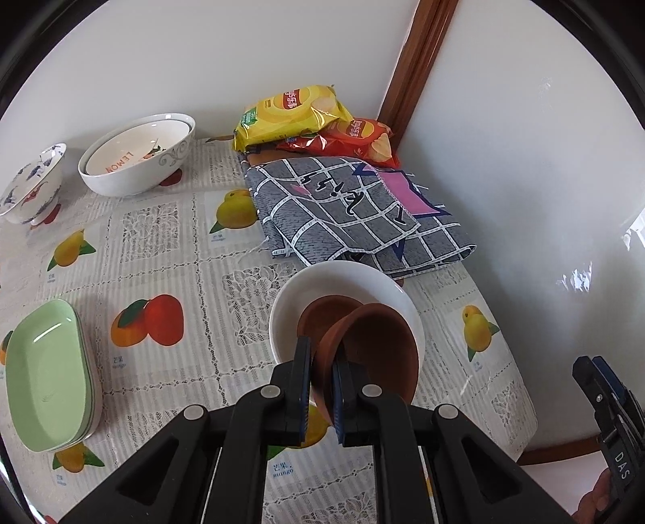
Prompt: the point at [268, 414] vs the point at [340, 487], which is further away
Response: The point at [340, 487]

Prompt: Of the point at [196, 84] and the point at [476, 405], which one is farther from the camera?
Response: The point at [196, 84]

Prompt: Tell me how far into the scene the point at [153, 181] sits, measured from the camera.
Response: 256 mm

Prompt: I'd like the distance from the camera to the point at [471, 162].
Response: 376 mm

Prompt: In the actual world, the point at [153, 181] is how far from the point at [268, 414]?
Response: 327 mm

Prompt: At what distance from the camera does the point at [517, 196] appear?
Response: 309 mm

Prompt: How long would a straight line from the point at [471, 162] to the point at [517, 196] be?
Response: 118 mm

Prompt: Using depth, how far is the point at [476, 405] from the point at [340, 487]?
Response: 178 mm

